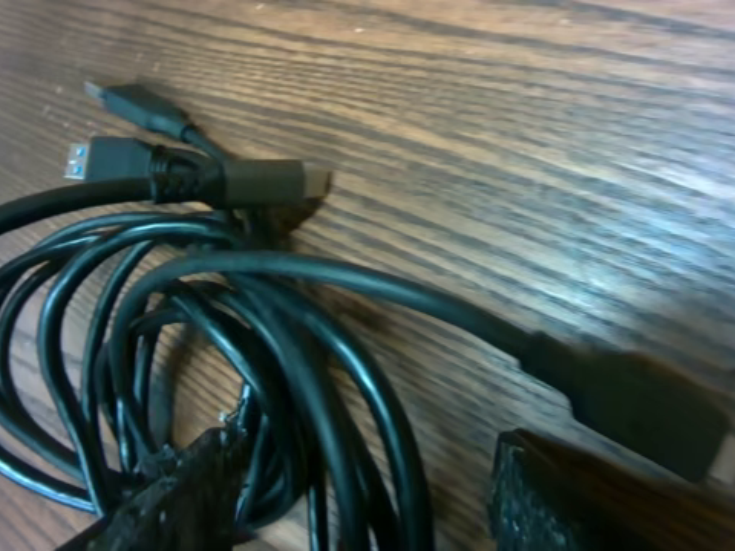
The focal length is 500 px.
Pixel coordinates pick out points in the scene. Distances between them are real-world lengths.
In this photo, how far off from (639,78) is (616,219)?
28 millimetres

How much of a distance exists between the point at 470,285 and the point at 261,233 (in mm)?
56

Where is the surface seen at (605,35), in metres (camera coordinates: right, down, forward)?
(0.048, -0.049, 0.099)

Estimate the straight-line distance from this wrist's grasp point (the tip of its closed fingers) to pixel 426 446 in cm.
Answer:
1.8

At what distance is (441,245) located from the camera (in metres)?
0.112

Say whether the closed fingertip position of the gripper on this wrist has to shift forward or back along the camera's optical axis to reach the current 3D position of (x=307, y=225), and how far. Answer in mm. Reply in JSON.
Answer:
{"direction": "forward", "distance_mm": 37}

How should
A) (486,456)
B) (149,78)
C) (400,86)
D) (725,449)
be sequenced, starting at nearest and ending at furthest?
1. (725,449)
2. (486,456)
3. (400,86)
4. (149,78)

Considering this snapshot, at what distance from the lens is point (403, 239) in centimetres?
11.7

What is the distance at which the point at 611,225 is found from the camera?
0.094 metres

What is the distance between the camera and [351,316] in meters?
0.122

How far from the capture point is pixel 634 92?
9.5 cm

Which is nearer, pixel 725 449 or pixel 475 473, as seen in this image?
pixel 725 449

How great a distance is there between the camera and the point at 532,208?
0.337ft

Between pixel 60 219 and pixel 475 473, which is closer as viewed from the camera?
pixel 475 473

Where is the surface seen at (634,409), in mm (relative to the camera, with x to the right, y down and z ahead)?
(44, 22, 80)

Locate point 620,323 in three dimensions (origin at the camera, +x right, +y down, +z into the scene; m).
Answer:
(0.047, 0.009, 0.092)

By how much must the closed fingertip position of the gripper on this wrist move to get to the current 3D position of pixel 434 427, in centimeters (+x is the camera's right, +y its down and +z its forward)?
(1.4, -0.1, 1.3)

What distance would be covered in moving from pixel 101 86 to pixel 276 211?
100 mm

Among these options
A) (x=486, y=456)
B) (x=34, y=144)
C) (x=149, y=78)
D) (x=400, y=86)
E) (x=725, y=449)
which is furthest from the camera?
(x=34, y=144)

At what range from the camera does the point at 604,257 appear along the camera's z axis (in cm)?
9.4

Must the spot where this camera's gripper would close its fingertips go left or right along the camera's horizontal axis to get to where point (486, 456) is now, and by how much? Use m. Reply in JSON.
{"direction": "right", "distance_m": 0.023}

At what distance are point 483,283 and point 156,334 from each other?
0.091 metres

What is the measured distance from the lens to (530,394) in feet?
0.323

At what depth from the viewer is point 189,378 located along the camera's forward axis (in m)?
0.148

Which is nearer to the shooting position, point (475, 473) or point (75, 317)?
point (475, 473)

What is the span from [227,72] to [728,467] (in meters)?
0.160

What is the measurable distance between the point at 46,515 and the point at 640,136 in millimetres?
214
